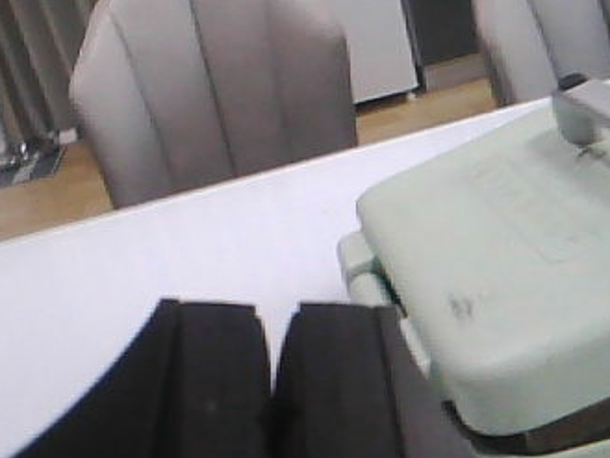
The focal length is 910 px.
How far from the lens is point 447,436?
3.54 inches

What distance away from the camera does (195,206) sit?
0.931m

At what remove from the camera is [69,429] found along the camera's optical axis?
0.084m

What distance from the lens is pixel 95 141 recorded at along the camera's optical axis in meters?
1.544

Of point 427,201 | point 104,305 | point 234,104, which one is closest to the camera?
point 427,201

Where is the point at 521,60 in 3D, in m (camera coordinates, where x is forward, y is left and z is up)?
(1.341, -0.320, 0.250)

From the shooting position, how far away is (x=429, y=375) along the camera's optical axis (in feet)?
1.398

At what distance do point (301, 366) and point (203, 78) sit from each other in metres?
1.568

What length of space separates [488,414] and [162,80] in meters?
1.305

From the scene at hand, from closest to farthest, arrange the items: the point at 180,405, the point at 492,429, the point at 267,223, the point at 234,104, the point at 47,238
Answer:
the point at 180,405
the point at 492,429
the point at 267,223
the point at 47,238
the point at 234,104

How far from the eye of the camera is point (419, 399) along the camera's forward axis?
0.313 ft

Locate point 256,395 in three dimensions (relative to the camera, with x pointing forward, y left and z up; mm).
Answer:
(96, 5, -17)

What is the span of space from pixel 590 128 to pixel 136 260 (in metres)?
0.466

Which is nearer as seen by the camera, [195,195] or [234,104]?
[195,195]

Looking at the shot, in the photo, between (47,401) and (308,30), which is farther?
(308,30)

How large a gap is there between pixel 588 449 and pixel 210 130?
132.9 centimetres

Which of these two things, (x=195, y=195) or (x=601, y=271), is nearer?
(x=601, y=271)

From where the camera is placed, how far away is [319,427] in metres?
0.089

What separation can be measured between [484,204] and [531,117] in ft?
0.359

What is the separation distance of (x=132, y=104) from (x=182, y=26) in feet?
0.543

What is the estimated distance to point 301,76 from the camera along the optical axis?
1.570 metres

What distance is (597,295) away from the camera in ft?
1.307

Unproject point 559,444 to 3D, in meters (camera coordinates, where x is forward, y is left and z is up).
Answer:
(0.400, -0.108, -0.091)
